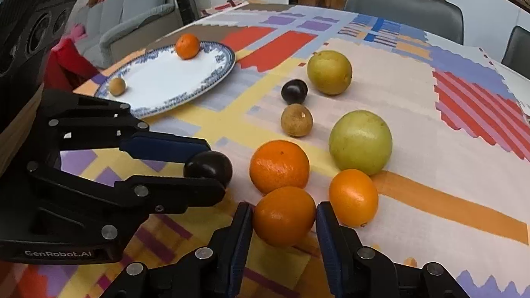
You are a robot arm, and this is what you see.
(1) I need to know which is nearer the camera, the green-yellow fruit at (360, 141) or the patchwork cloth at (453, 156).
Solution: the green-yellow fruit
(2) Between the brown fruit at (296, 119) and the yellow pear-like fruit at (329, 72), which is nearer the lens?
Solution: the brown fruit
(3) Let's figure out how wide the yellow pear-like fruit at (329, 72) is.
Solution: 4.8 centimeters
(4) camera to the small orange at (284, 215) distance pls
Solution: 11.0 centimeters
